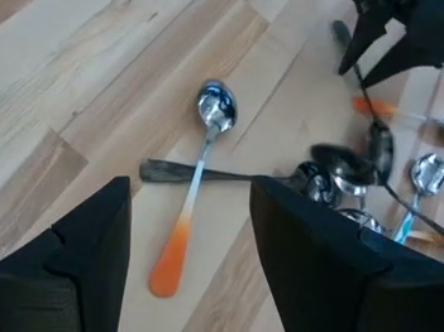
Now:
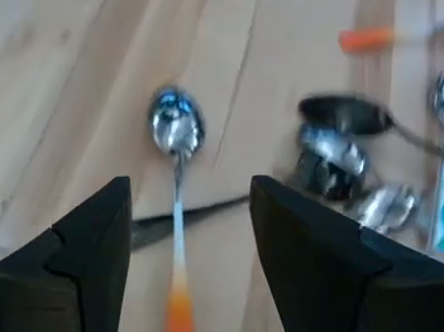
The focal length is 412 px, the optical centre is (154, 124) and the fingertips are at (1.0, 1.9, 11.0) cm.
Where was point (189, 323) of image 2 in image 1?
[182, 251]
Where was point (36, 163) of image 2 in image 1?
[106, 95]
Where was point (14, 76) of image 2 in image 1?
[109, 29]
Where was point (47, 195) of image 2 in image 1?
[108, 120]
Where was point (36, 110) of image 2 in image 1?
[117, 58]
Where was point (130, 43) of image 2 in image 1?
[199, 40]
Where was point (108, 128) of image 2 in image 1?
[165, 91]
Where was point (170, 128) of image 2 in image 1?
[210, 109]
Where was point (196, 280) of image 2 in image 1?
[197, 223]
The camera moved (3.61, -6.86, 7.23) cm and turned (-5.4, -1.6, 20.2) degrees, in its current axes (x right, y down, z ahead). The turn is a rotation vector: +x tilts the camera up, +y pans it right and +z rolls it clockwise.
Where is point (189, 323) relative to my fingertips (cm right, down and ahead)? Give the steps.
Match in image 1: (182, 251)
Lens distortion: small
Corrected for the turn = (182, 251) rotated by (5.4, 1.6, -20.2) degrees = (227, 192)
Parallax in y = 192 - 323 = -131 px
Pixels from centre = 192 - 124 = 68 px
Depth = (focal length * move down - pixels from centre * move ahead) / parallax = (412 * (-6.86) - 68 * 7.23) / (-131) = (-2826.32 - 491.64) / (-131) = -3317.96 / (-131) = 25.3 cm
Right of the camera: about 2.1 cm
Down from the camera: about 12.4 cm
From the fingertips = (right, down, depth) - fingertips = (2.1, 12.4, 25.3) - (1.0, 1.9, 11.0) = (1.1, 10.5, 14.3) cm
Would closing now pinch that exact spot? no
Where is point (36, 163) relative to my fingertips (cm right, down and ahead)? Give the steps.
Match in image 1: (106, 95)
Lens distortion: small
Corrected for the turn = (106, 95) rotated by (5.4, 1.6, -20.2) degrees = (103, 73)
Parallax in y = 73 - 163 = -90 px
Pixels from centre = 73 - 124 = -51 px
Depth = (focal length * move down - pixels from centre * move ahead) / parallax = (412 * (-6.86) - (-51) * 7.23) / (-90) = (-2826.32 - (-368.73)) / (-90) = -2457.59 / (-90) = 27.3 cm
Right of the camera = (x - centre x) * depth / focal length = (36 - 154) * 27.3 / 412 = -7.8 cm
Down from the camera = (y - centre y) * depth / focal length = (163 - 124) * 27.3 / 412 = 2.6 cm
From the fingertips = (right, down, depth) - fingertips = (-7.8, 2.6, 27.3) - (1.0, 1.9, 11.0) = (-8.8, 0.7, 16.3) cm
Would closing now pinch that exact spot? no
